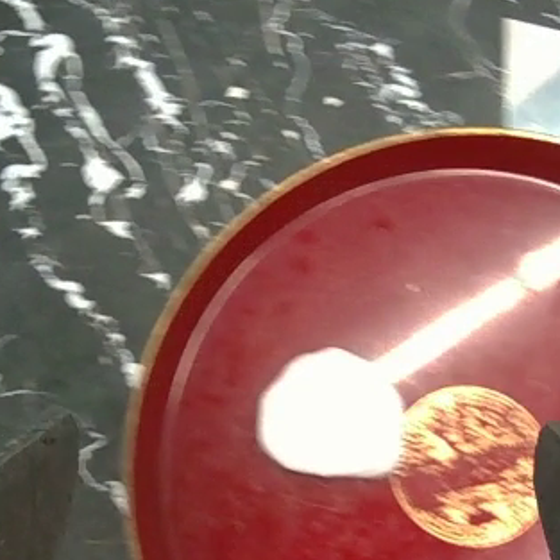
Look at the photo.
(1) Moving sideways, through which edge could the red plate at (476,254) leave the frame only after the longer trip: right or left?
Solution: left
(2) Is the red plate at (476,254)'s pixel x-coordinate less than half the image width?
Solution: no
